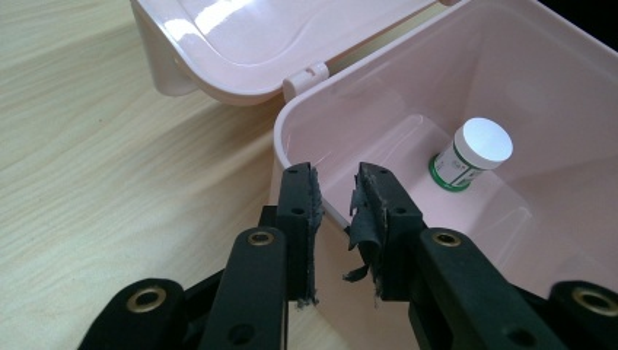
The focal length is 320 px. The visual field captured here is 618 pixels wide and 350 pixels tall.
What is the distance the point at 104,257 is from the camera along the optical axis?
0.203 meters

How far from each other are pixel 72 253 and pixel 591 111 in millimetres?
356

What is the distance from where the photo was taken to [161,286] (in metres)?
0.060

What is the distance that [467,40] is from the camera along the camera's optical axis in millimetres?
235

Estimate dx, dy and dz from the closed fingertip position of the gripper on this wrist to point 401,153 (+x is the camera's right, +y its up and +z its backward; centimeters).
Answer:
(7.4, 2.1, -17.5)

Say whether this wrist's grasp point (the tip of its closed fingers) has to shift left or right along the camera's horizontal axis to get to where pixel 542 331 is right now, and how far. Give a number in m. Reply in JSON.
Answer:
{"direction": "right", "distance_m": 0.025}

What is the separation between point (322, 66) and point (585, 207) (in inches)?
9.93

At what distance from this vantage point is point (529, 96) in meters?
0.235

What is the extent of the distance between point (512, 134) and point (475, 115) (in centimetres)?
3.2

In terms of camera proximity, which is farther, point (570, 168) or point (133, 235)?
point (570, 168)

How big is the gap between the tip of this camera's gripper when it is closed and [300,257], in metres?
0.040

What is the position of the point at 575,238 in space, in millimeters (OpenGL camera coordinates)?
(222, -53, -262)

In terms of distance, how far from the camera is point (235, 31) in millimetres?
193

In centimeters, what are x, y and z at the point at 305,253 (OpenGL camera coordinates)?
(-0.1, -1.9, -7.8)

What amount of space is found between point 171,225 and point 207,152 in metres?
0.064

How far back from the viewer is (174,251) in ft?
0.696

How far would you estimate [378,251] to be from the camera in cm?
8.0

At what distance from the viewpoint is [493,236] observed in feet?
0.862

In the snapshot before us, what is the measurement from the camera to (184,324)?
6.0 centimetres

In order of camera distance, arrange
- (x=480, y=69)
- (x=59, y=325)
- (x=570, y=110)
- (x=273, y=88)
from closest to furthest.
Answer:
(x=273, y=88), (x=59, y=325), (x=570, y=110), (x=480, y=69)

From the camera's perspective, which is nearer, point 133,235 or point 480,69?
point 133,235

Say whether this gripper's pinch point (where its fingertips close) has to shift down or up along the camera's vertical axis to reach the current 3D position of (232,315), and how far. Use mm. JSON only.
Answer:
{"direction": "down", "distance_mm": 21}

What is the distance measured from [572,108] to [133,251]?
0.316 metres

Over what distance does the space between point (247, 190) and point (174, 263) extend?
0.072 meters

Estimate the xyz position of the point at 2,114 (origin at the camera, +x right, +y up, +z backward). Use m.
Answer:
(-0.232, 0.046, -0.238)

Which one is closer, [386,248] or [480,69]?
[386,248]

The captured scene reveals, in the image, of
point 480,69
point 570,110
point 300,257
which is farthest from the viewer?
point 480,69
